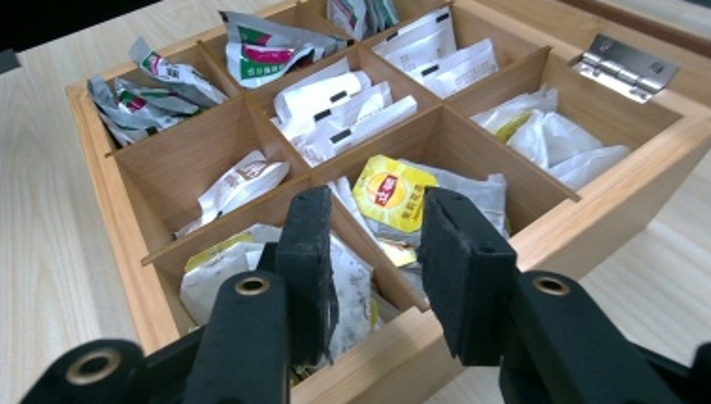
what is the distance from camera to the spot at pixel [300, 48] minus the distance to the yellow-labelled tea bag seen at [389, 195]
60 mm farther.
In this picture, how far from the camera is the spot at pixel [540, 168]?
About 158 mm from the camera.
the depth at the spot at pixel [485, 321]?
78 mm from the camera.
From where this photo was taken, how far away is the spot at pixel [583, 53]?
It's 203 mm away.
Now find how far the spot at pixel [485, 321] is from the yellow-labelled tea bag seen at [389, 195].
About 97 mm, straight-line.
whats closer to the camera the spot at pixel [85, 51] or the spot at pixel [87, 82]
Should be the spot at pixel [87, 82].
